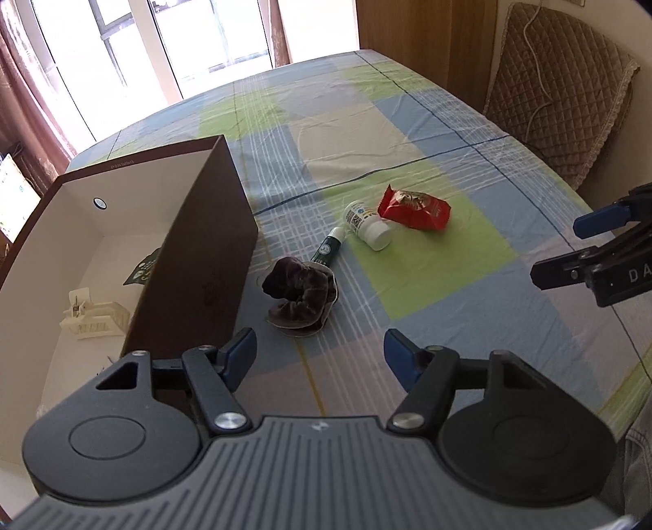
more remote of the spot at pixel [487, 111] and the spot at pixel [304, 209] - the spot at pixel [487, 111]
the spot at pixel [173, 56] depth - 1283 mm
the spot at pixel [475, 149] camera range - 358 mm
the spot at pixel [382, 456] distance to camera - 49 mm
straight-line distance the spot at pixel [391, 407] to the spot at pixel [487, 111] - 985 mm
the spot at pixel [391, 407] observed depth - 199 mm
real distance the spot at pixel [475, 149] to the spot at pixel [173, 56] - 1712 mm
